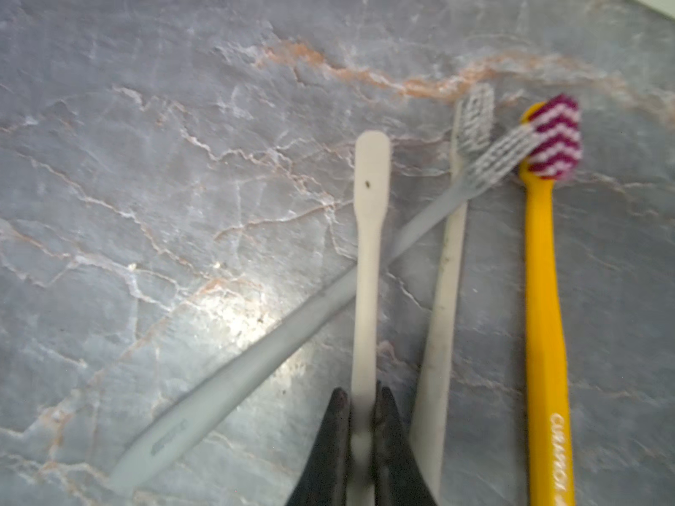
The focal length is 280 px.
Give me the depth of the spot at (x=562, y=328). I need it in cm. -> 9.2 cm
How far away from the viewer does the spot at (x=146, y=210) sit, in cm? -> 11.5 cm
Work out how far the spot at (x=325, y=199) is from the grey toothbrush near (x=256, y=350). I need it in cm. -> 5.9 cm
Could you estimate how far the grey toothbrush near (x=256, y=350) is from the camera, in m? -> 0.111 m
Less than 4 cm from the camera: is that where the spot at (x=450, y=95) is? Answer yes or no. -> no
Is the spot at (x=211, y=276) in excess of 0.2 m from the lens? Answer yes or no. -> no
